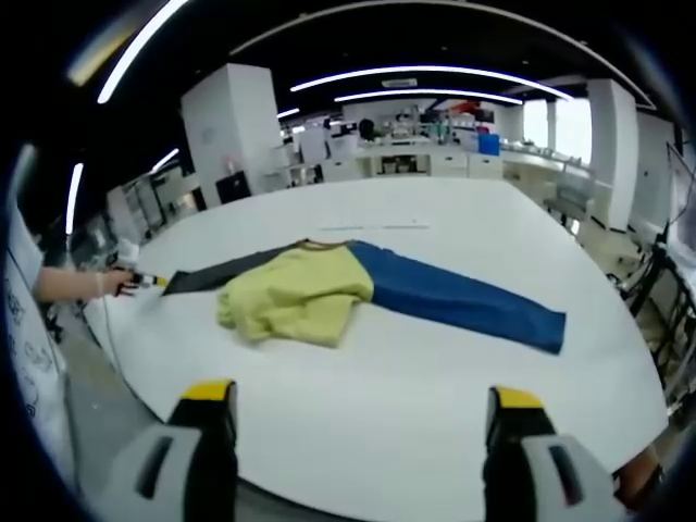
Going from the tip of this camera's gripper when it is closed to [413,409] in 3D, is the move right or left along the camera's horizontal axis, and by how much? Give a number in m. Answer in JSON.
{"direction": "right", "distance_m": 0.048}

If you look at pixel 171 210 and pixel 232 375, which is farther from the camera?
pixel 171 210

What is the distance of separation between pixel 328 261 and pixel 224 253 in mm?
384

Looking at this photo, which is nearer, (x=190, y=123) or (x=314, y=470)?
(x=314, y=470)

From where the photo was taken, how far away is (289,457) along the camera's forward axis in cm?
17.9

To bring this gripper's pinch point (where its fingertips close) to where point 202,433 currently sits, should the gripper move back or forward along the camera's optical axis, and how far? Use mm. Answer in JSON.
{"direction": "back", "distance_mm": 73}

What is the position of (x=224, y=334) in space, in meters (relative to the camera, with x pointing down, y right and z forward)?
(0.095, -0.231, 0.340)

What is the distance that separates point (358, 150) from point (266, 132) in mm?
1249

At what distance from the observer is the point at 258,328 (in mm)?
312

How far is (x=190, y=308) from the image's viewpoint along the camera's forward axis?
1.363 ft

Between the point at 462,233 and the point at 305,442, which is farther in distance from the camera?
the point at 462,233

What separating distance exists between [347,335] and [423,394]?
0.133 meters

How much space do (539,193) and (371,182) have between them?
97.41 inches

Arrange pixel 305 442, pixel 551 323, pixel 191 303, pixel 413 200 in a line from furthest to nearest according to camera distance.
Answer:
pixel 413 200, pixel 191 303, pixel 551 323, pixel 305 442

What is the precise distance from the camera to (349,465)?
17.0 cm

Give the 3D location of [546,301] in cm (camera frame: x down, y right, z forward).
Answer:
(3.7, 31.7, 28.9)

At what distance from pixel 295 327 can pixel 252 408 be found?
136 millimetres

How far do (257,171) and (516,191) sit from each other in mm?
2604

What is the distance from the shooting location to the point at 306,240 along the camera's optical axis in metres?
0.562

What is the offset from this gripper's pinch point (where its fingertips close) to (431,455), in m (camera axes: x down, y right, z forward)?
(0.116, 0.060, 0.039)

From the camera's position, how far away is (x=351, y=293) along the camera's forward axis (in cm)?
35.3

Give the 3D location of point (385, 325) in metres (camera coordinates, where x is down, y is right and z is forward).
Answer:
(0.065, 0.038, 0.316)

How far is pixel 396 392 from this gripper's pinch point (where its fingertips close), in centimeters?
13.1

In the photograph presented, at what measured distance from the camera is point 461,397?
21.1cm

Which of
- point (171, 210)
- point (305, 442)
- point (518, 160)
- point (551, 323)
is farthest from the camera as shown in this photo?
point (171, 210)

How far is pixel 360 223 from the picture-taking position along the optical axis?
0.616 meters

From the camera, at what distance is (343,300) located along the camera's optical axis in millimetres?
336
